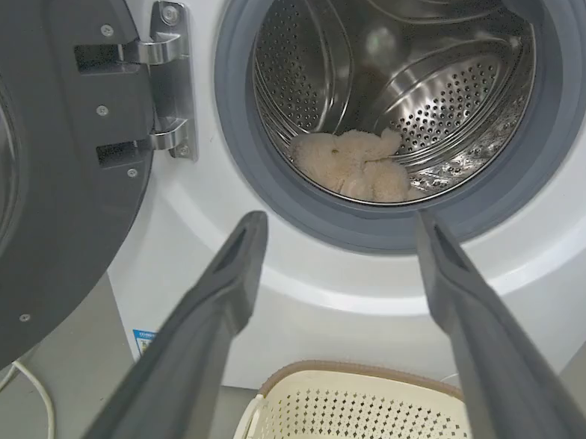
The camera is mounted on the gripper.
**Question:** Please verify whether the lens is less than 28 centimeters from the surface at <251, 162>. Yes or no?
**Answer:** no

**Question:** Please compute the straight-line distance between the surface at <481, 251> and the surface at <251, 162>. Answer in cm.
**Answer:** 27.5 centimeters

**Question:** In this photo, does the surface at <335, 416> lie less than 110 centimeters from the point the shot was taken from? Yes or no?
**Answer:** yes

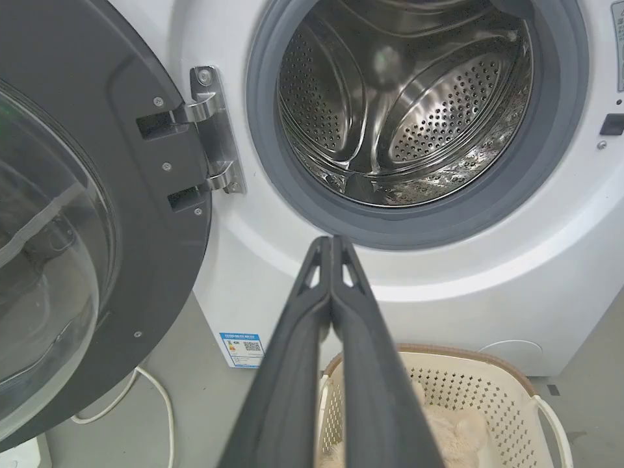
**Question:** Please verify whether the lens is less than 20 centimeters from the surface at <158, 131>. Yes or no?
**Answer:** no

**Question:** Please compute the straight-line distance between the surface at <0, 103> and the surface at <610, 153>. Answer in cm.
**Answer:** 53.8 centimeters

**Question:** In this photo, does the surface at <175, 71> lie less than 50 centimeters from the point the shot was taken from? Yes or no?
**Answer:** yes

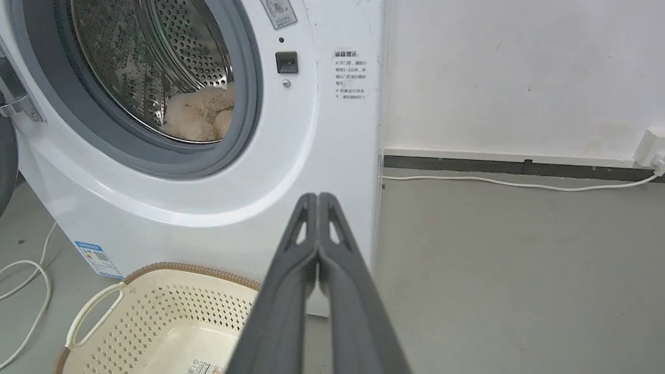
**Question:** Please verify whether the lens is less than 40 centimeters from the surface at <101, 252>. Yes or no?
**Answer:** no

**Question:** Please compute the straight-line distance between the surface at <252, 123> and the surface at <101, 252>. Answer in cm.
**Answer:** 48.4 centimeters

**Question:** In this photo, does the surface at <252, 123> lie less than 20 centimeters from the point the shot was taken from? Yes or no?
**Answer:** no

